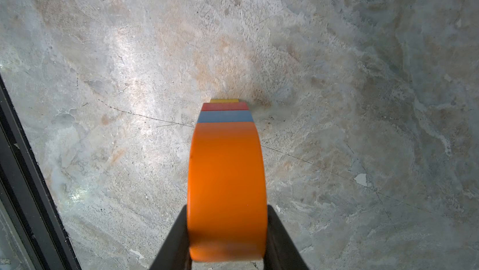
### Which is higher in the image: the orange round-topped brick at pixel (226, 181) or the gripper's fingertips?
The orange round-topped brick at pixel (226, 181) is higher in the image.

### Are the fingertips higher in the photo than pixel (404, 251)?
Yes.

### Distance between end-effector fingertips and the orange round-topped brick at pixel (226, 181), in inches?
The orange round-topped brick at pixel (226, 181) is located 1.1 inches from the end effector's fingertips.

